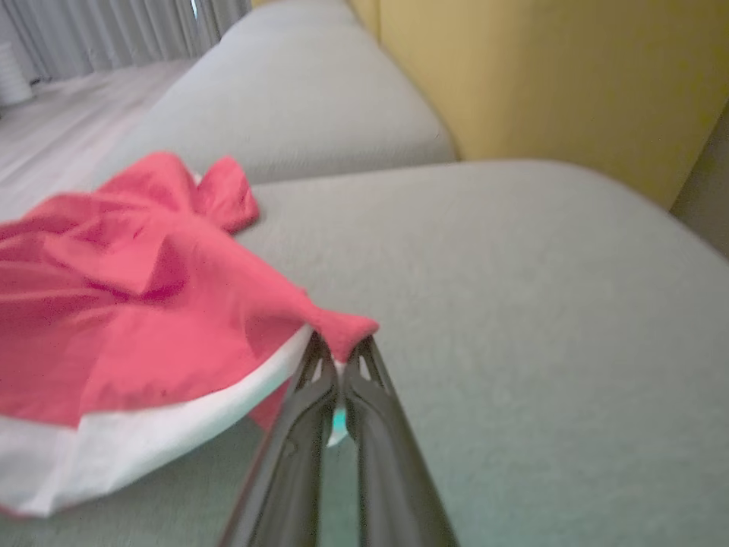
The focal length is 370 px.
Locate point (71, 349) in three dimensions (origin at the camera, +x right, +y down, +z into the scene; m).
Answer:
(-0.154, 0.039, 0.180)

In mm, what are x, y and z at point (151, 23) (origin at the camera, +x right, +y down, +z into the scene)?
(-1717, -2019, 2986)

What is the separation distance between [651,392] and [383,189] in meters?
0.25

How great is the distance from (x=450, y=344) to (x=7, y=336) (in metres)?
0.23

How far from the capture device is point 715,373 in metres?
0.20

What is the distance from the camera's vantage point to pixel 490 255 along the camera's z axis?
268mm

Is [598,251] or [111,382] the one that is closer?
[111,382]

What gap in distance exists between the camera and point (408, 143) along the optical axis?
547 millimetres

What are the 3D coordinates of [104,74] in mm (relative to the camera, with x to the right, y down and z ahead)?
(-2115, -1625, 2958)

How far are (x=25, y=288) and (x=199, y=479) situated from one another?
154mm

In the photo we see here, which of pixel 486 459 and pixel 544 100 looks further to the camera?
pixel 544 100

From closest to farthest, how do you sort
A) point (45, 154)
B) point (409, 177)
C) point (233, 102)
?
point (409, 177), point (233, 102), point (45, 154)

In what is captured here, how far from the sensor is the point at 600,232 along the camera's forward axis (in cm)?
29.4

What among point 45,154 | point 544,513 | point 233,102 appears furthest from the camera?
point 45,154

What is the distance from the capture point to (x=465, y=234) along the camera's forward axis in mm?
288

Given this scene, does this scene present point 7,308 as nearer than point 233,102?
Yes

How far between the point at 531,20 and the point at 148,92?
2.63 meters

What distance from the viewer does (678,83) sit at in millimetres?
462

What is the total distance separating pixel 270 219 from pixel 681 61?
19.50 inches

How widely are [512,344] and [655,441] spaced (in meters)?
0.07

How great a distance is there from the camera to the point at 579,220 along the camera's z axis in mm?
306

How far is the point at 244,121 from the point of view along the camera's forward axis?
1.898ft

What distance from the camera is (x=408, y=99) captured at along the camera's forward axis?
2.132ft
